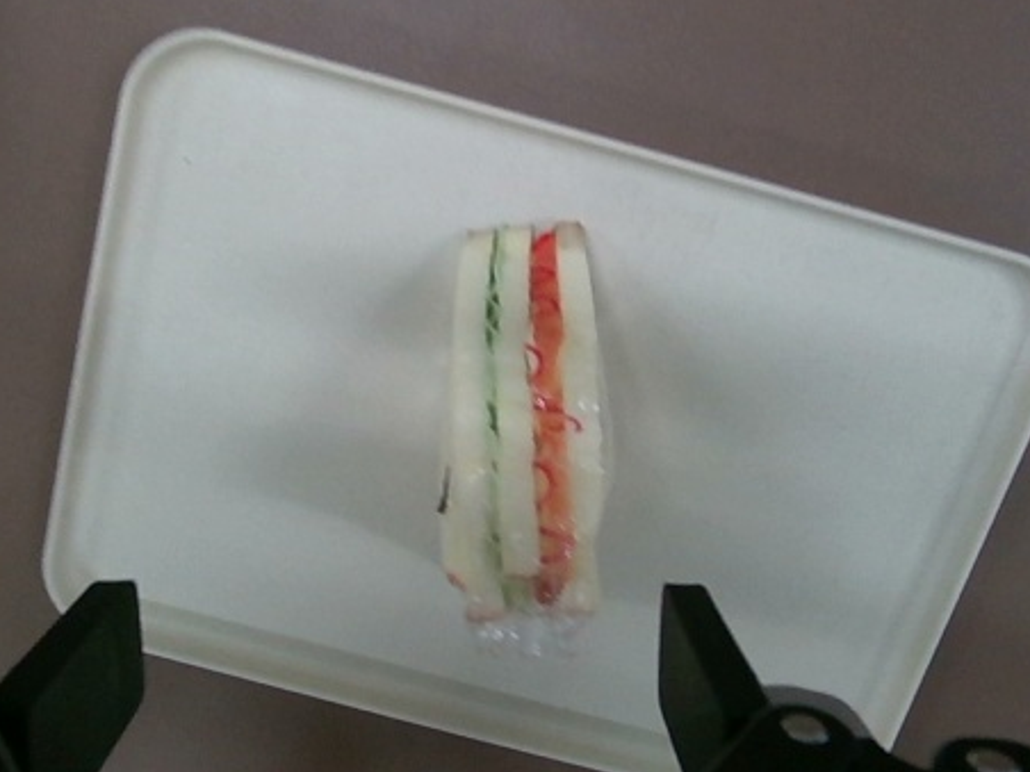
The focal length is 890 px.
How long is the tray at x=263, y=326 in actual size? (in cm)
38

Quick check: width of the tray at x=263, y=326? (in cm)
27

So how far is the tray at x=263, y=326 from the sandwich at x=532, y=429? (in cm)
13

